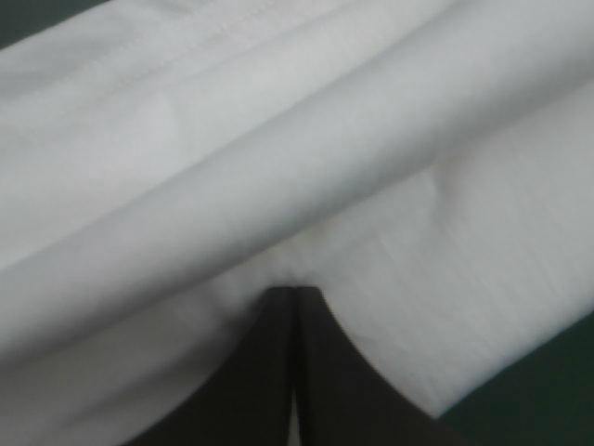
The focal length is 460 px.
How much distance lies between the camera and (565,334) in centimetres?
14.1

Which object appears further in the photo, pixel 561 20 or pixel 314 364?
pixel 561 20

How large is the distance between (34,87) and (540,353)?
15.5cm

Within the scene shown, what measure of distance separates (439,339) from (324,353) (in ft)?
0.188

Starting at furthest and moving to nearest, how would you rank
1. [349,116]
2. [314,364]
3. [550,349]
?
[550,349] > [349,116] > [314,364]

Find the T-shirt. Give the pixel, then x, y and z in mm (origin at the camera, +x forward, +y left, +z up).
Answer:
(279, 139), at (105, 3, 14)

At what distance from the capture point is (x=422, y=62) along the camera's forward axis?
0.108 m

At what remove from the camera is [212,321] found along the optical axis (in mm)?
116

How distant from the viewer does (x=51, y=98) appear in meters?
0.107

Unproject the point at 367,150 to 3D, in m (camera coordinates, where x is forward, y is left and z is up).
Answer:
(0.106, -0.017, 0.012)

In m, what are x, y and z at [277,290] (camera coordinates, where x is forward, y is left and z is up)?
(0.113, 0.004, -0.022)

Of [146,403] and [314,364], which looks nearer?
[314,364]

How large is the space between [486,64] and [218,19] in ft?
0.214

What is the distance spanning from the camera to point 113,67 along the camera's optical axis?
0.361 ft

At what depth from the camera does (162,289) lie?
0.103 m

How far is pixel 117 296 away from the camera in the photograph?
3.91 inches

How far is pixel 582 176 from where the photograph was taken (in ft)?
0.441

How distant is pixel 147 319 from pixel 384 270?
0.063 metres
